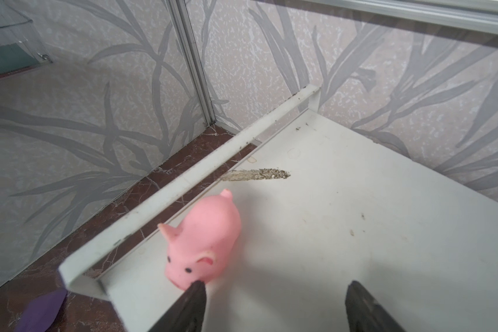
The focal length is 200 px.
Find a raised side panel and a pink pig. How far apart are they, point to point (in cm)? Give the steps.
Raised side panel: pixel (181, 187), depth: about 11.3 cm
Pink pig: pixel (206, 243), depth: about 9.4 cm
Gap across the image: about 3.1 cm
Depth gap = 11.3 - 9.4 = 1.9 cm
Total distance = sqrt(gap across the image^2 + depth gap^2) = sqrt(3.1^2 + 1.9^2) = 3.6 cm
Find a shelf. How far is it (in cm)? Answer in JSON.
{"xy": [364, 212], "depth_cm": 13.0}
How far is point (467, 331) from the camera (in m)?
0.093
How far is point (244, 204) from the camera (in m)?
0.136
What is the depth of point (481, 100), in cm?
30.3
